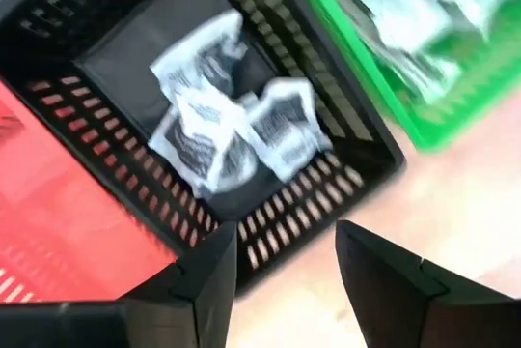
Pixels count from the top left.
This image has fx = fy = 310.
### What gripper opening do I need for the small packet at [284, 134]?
0.041 meters

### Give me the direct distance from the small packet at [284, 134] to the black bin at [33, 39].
0.124 meters

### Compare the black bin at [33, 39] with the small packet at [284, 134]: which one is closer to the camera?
The black bin

